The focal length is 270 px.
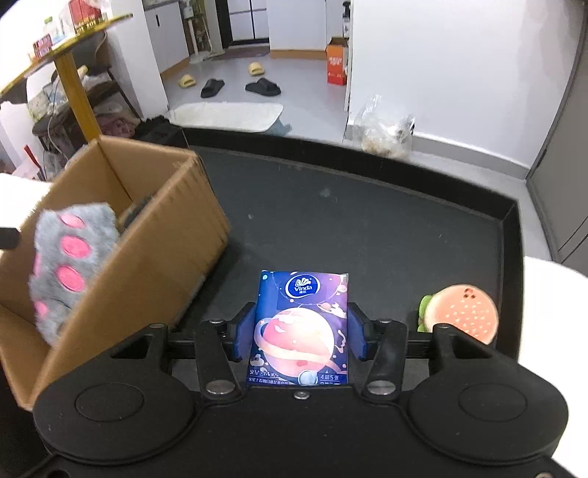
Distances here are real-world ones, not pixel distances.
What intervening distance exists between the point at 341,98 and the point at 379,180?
132.0 centimetres

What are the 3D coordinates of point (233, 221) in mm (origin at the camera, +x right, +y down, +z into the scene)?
(-69, -23, 267)

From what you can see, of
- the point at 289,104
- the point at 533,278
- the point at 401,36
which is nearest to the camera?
the point at 533,278

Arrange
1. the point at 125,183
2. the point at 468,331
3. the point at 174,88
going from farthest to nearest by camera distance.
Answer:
the point at 174,88
the point at 125,183
the point at 468,331

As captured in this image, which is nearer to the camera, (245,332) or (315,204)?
(245,332)

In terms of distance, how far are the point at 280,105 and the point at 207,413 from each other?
1475 millimetres

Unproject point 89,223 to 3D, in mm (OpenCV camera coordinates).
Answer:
(-190, -18, 189)

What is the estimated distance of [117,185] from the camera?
0.241 meters

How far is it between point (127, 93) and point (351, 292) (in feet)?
5.087

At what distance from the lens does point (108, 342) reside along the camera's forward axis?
0.123 meters

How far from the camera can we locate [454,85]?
31.31 inches

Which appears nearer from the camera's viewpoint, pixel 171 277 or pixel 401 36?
pixel 171 277

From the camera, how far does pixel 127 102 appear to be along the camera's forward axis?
3.550 feet

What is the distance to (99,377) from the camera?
0.049 meters

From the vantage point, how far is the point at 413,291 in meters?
0.211

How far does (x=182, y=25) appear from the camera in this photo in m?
1.754

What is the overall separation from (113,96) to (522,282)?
5.397 ft

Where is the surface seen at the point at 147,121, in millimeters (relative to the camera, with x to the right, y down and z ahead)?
(-839, -667, 1203)

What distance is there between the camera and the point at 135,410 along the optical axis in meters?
0.042

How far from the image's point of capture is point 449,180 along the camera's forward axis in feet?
0.783

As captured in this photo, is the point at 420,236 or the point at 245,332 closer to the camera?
the point at 245,332

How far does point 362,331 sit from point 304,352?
0.100ft

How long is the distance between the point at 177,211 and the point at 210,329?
0.096 m
